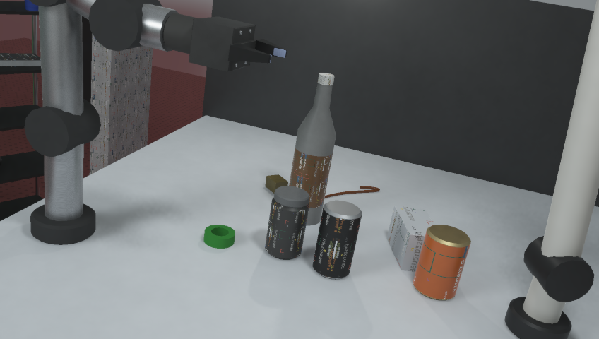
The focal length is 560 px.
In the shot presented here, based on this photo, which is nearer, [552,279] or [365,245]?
[552,279]

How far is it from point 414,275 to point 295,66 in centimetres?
80.1

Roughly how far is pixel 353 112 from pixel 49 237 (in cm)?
92.9

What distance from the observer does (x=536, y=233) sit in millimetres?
1266

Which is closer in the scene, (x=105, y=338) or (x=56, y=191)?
(x=105, y=338)

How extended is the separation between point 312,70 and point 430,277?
829 mm

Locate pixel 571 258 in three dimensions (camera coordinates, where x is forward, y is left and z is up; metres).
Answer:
(0.812, -0.396, -0.130)

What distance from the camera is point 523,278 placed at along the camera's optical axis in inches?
41.62

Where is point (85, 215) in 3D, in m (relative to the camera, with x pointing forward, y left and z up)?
(0.954, 0.367, -0.079)

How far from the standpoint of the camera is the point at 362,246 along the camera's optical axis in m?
1.078

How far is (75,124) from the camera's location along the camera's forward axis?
34.09 inches

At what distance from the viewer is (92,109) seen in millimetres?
913

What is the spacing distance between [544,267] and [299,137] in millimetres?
486

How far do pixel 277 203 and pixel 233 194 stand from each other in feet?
0.903

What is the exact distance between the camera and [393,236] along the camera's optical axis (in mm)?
1084

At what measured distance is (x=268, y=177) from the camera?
4.146ft

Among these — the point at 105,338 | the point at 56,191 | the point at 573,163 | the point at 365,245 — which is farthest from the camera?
the point at 365,245

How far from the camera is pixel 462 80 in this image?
1490 mm

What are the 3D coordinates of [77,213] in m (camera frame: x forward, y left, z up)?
(0.939, 0.374, -0.074)

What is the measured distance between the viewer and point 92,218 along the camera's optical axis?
954 millimetres

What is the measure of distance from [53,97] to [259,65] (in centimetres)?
84.5

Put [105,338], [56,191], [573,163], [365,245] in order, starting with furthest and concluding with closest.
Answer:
[365,245]
[56,191]
[573,163]
[105,338]
